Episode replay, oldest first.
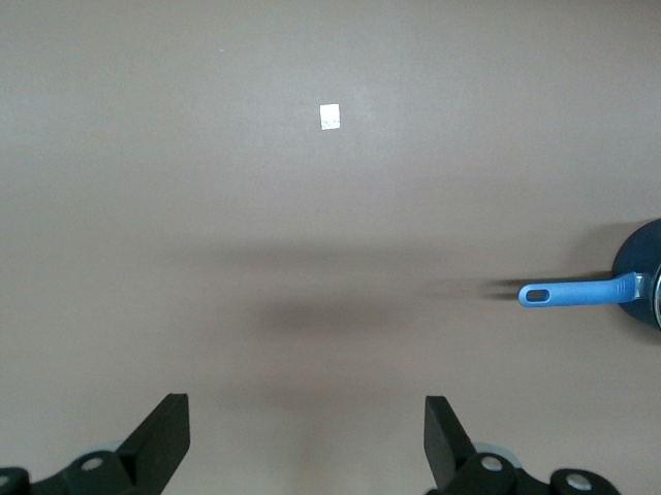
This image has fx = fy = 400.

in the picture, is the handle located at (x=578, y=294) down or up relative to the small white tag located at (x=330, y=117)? down
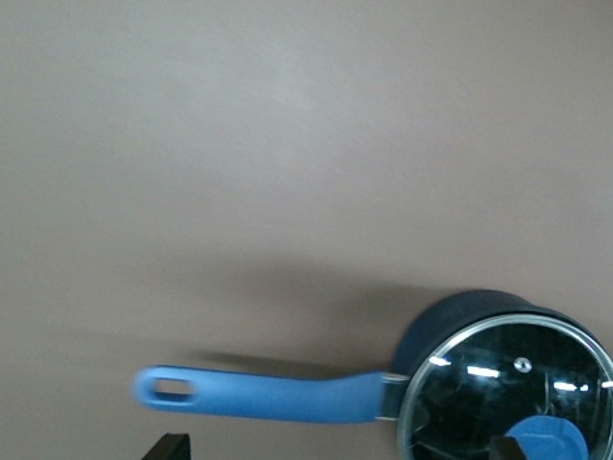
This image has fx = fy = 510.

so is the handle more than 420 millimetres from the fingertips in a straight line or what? No.
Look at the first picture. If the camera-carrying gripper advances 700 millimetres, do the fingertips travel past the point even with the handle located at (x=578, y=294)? Yes.
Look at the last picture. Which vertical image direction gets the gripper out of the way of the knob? up
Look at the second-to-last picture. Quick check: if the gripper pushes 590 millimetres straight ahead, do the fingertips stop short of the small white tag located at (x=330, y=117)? No.
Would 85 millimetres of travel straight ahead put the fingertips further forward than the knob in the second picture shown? No.
